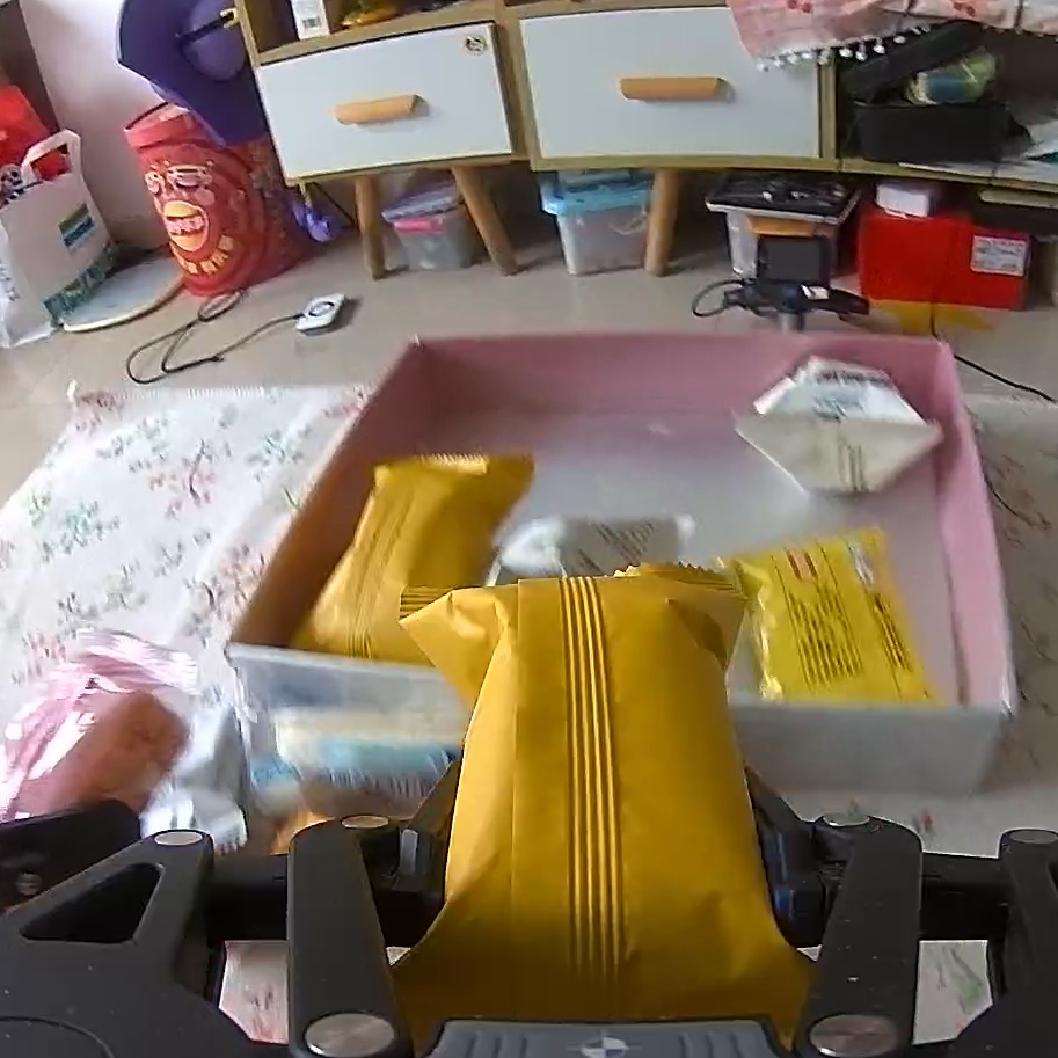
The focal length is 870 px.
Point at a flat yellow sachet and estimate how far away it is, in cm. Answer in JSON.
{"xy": [837, 624], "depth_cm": 27.5}
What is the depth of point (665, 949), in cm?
8.9
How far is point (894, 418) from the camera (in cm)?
30.7
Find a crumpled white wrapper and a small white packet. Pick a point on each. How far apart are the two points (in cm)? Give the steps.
Crumpled white wrapper: at (843, 432), depth ≈ 31.6 cm
Small white packet: at (593, 542), depth ≈ 27.4 cm
Difference in the image plane ≈ 10.3 cm
Depth difference = 31.6 - 27.4 = 4.2 cm
Total distance = √(difference in the image plane² + depth difference²) = √(10.3² + 4.2²) = 11.1 cm
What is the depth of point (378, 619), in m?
0.284
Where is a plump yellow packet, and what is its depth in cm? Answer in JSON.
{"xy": [599, 757], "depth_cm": 10.6}
